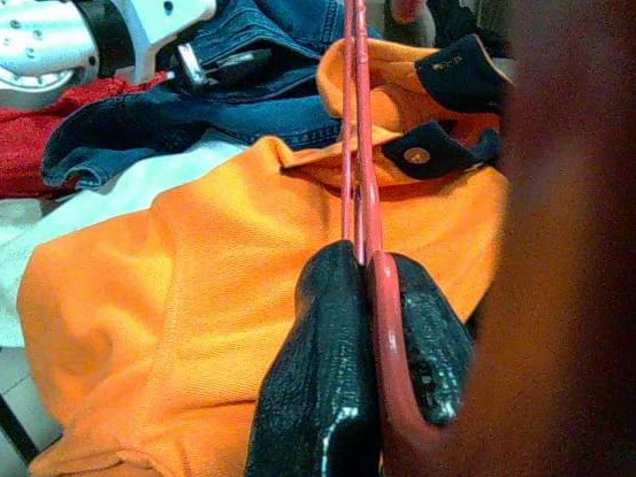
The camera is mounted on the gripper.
How far off is the point at (x=481, y=398) from whoever took this picture? (Unit: metres)
0.063 metres.

Find the real distance, not the image one, between the point at (x=385, y=440) and the point at (x=355, y=347). (Unit: metres)
0.013 metres.

Estimate the camera's range to the point at (x=109, y=105). (Unit: metres)
0.361 metres.

The point at (x=67, y=151) is further than the point at (x=355, y=347) by how much? (Unit: metres)
0.298 metres.

Where along the depth axis is the point at (x=634, y=291), counting from the camera? (Unit: metres)
0.052 metres.

